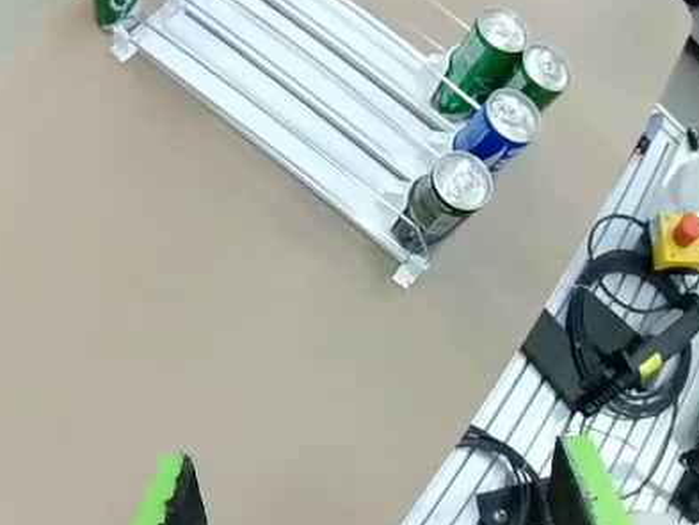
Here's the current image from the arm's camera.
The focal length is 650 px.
The camera is separated from the point at [436, 196] by 50.5 centimeters.
The camera is separated from the point at [642, 0] by 84.8 centimeters.
The camera is separated from the point at [269, 136] by 60.8 centimeters.
